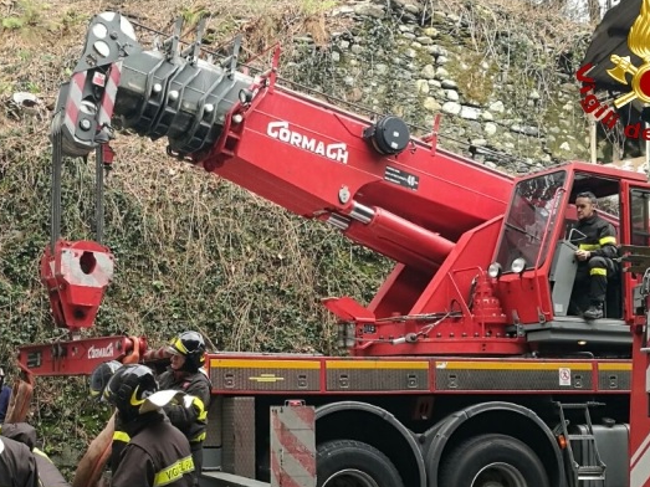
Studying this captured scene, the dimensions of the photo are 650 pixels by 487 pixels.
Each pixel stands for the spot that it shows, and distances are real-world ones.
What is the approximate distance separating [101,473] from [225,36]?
35.6 feet

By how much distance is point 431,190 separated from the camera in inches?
354

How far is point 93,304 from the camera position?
6.64 m

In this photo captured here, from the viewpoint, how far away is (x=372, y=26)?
55.2 ft

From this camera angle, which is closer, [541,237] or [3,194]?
[541,237]

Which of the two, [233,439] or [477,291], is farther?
[477,291]

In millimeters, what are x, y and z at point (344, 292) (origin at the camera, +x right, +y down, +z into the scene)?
(267, 683, 13608)

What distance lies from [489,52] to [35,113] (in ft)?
27.6

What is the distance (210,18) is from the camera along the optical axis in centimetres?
1640

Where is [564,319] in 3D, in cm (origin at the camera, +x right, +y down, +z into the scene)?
(205, 67, 867)

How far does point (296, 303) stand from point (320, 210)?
15.2 feet

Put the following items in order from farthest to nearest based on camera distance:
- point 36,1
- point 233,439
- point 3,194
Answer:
point 36,1 → point 3,194 → point 233,439

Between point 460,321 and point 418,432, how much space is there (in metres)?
1.18

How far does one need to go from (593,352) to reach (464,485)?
202 centimetres

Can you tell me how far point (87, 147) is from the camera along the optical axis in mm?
7177

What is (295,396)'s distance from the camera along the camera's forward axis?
745 cm

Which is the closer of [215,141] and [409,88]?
[215,141]

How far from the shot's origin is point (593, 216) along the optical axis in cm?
882

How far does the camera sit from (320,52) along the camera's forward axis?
16123 mm

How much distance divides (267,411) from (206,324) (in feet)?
16.2

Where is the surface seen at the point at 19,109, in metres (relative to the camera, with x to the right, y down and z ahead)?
(-4.13, -1.81, 13.08)

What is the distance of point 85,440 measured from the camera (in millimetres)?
10680

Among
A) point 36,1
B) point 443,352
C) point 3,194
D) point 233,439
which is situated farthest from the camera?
point 36,1
